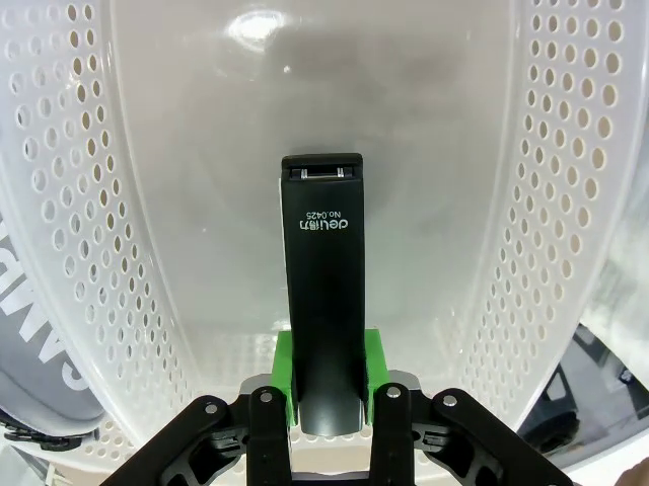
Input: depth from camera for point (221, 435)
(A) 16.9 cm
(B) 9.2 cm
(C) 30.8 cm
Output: B
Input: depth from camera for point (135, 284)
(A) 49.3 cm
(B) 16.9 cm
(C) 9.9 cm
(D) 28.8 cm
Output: B
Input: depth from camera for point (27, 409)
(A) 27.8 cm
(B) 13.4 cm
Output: B
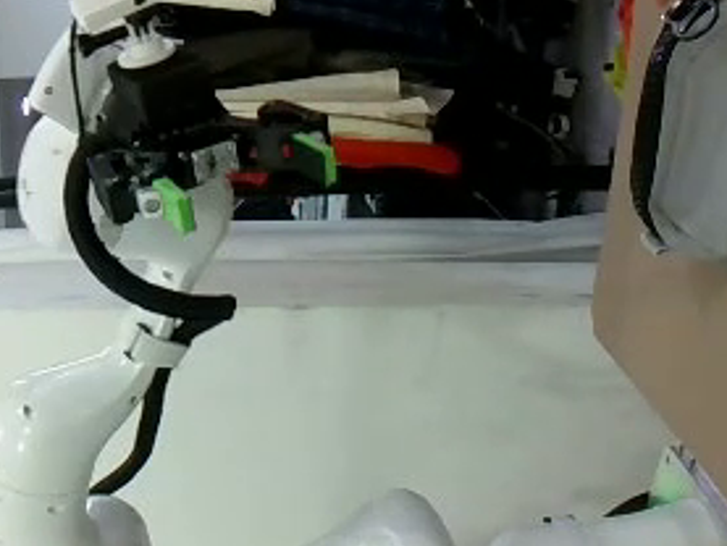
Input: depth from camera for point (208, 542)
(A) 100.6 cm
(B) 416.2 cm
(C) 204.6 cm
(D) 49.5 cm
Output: C
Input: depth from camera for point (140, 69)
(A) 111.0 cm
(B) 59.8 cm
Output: B
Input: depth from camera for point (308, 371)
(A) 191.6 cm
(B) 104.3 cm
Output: A
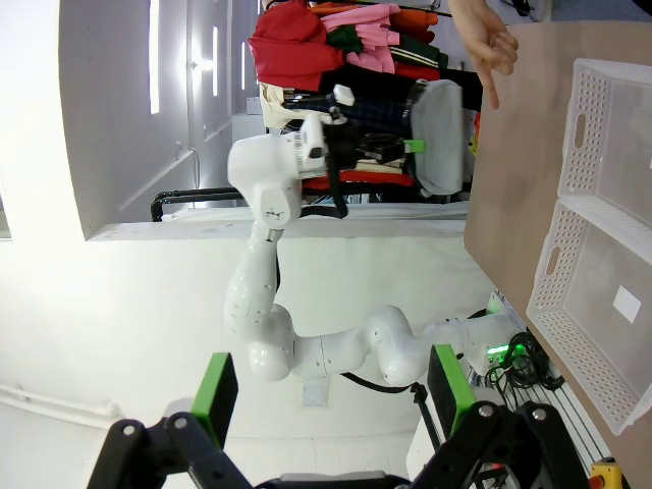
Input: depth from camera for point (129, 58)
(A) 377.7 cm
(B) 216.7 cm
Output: B
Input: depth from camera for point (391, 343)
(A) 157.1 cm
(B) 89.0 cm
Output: B
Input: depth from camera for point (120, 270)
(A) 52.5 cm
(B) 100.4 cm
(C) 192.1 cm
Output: C
